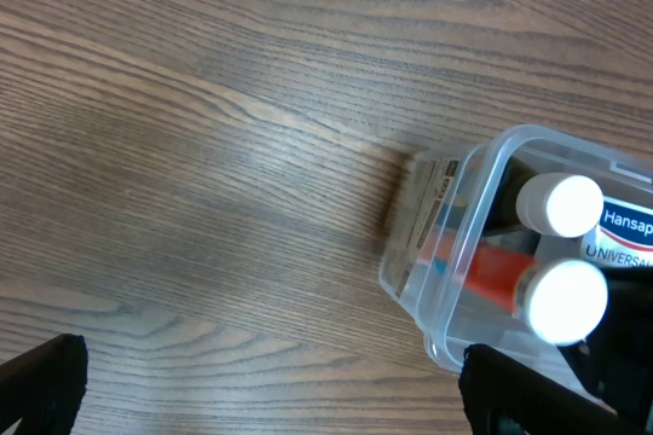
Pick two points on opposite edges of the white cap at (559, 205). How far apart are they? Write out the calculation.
Actual span ≈ 2.9 cm
Edge pixels: (559, 173), (559, 236)
Span in pixels = 236 - 173 = 63 px
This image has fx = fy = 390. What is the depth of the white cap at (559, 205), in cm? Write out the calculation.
Depth = focal length × actual span / span in pixels = 390 × 2.9 / 63 = 18.0 cm
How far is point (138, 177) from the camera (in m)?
0.259
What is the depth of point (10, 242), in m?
0.254
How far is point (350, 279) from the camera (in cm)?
29.4
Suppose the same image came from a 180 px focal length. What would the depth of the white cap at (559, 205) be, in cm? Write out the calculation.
Depth = focal length × actual span / span in pixels = 180 × 2.9 / 63 = 8.3 cm
